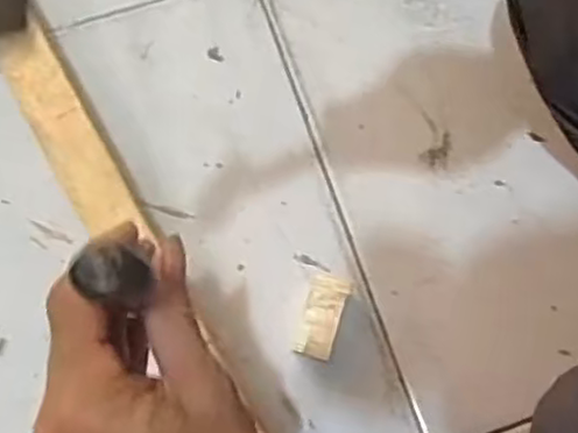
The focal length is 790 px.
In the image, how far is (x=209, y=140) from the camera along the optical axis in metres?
0.606

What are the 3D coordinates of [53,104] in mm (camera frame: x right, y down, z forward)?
(-161, -77, 545)

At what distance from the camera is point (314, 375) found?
0.557m

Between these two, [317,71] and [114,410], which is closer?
[114,410]

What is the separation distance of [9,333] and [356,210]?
0.863 feet

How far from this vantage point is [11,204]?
1.938ft

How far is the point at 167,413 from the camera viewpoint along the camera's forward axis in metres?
0.320

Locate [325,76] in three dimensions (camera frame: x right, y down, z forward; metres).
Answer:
(0.028, -0.108, 0.608)

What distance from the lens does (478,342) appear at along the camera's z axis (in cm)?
56.6

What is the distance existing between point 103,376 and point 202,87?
0.343 metres

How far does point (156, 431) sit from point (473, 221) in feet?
1.126

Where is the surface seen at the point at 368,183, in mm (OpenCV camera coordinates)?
(61, -25, 598)

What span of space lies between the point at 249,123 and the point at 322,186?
7.4cm

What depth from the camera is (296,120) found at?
0.607 metres

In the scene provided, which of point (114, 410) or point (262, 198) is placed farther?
point (262, 198)

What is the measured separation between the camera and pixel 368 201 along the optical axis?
1.952ft

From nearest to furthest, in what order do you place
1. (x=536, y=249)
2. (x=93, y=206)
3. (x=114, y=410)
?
(x=114, y=410) → (x=93, y=206) → (x=536, y=249)

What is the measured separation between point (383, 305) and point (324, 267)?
0.169ft

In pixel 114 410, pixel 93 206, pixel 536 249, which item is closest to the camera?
pixel 114 410

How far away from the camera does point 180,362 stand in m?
0.338

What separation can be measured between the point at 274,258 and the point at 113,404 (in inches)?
10.93

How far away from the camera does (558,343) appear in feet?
1.852
